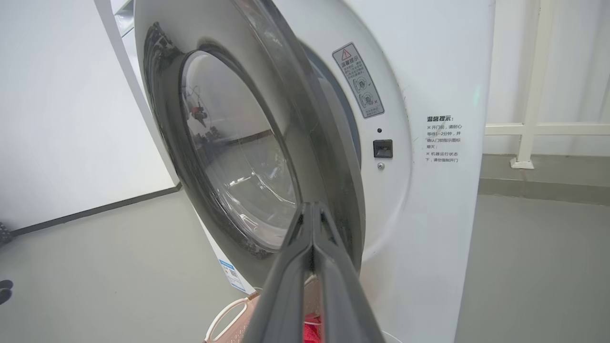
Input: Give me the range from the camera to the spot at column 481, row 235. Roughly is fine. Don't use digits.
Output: Twenty-eight inches.
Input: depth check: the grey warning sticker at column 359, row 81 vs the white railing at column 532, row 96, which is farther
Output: The white railing.
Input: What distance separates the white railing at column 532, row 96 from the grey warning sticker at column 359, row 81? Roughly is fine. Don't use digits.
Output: Thirty-five inches.
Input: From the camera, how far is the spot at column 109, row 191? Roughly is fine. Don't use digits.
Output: Fifty-one inches.
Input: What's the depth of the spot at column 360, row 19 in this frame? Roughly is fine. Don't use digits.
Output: Nine inches.
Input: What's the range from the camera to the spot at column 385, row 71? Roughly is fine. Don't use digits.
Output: Nine inches.
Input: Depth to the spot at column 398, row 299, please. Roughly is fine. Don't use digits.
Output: Fourteen inches.
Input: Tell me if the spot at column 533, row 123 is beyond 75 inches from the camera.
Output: No.
